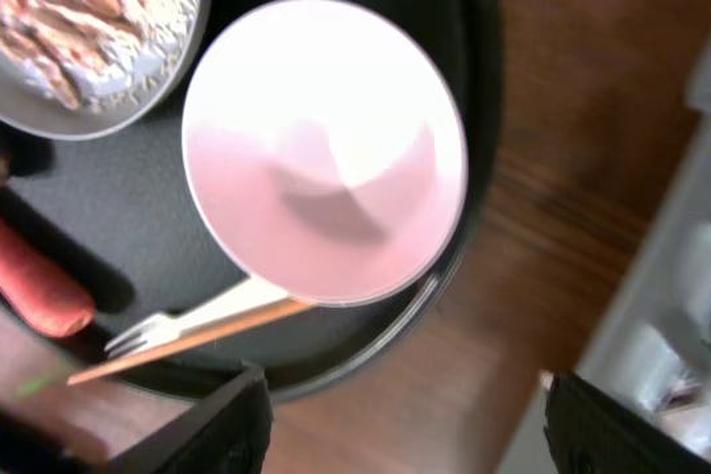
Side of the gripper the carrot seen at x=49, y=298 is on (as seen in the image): left
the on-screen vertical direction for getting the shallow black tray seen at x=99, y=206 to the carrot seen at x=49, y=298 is down
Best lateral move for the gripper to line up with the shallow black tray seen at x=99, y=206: left.
